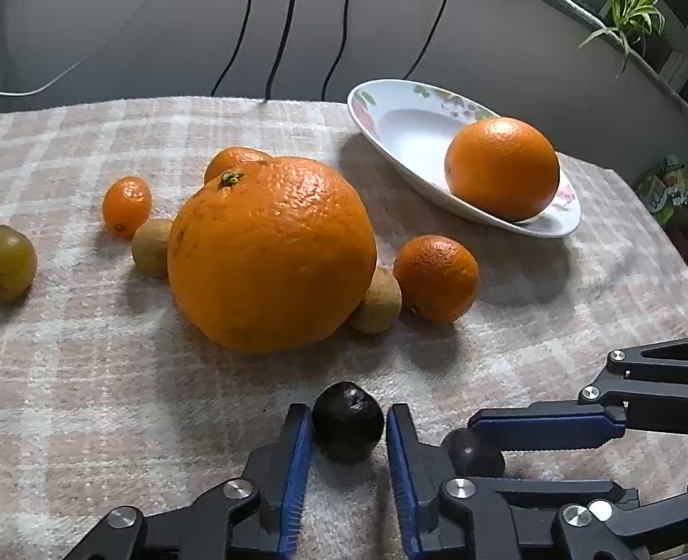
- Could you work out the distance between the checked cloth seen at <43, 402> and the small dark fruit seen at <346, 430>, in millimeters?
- It comes to 108 mm.
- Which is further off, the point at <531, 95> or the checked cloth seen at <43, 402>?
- The point at <531, 95> is further.
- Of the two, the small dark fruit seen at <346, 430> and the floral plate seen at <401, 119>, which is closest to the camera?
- The small dark fruit, I think.
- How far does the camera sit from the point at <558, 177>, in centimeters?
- Roughly 20.3 cm.
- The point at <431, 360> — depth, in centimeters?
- Its depth is about 16.0 cm.
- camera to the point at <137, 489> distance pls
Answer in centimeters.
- Its depth is about 9.4 cm.
